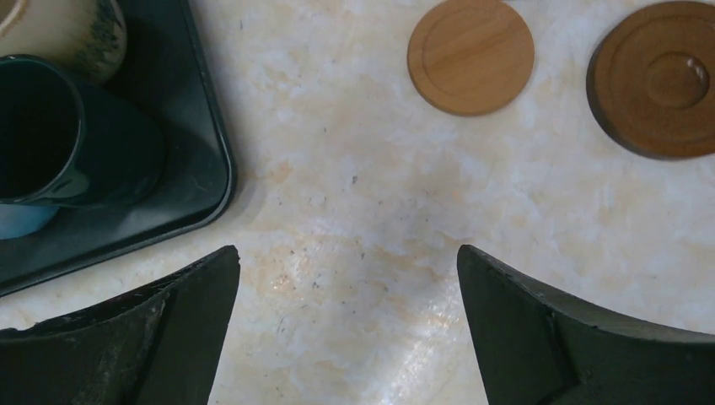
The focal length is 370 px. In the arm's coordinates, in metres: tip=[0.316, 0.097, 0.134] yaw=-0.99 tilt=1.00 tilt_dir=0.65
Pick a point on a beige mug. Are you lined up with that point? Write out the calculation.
Beige mug: pixel (67, 31)
Going straight down, the gripper lands at: (367, 254)
Gap right in the picture ≈ -0.190 m
Gap up in the picture ≈ 0.141 m
Picture right, in the arm's axes = (cos(yaw), sin(yaw)) = (cos(-0.99), sin(-0.99)) = (0.549, -0.836)
Picture up, in the arm's axes = (-sin(yaw), cos(yaw)) = (0.836, 0.549)
Move = gap right × picture right + gap up × picture up = -0.190 × (0.549, -0.836) + 0.141 × (0.836, 0.549) = (0.014, 0.236) m
New position = tip + move = (0.316, 0.097) + (0.014, 0.236) = (0.330, 0.333) m
Length of the move = √(0.014² + 0.236²) = 0.236 m
Lined up (within 0.02 m)? 0.236 ≥ 0.02, so no
